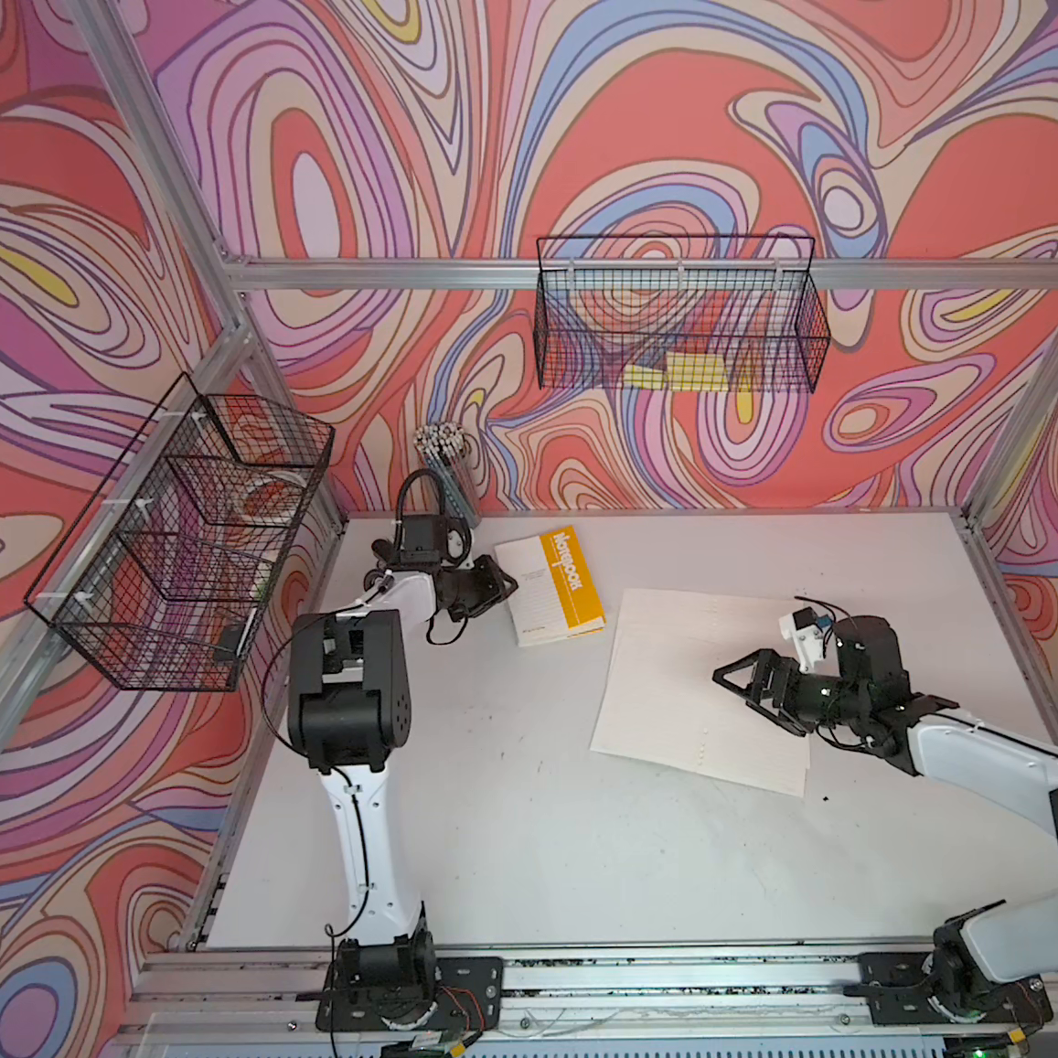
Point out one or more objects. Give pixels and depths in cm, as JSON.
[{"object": "mesh pencil cup", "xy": [444, 444], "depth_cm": 106.7}, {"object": "yellow sticky notes", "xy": [678, 372], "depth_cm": 83.7}]
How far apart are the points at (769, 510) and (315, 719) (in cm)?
89.3
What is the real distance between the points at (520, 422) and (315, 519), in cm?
42.5
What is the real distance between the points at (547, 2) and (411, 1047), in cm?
112.3
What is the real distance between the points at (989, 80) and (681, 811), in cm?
95.3
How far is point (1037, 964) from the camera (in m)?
0.566
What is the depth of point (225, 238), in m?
0.876
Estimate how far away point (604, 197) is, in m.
0.864
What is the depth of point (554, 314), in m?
0.986
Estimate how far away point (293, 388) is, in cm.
104.5
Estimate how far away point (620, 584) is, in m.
1.112
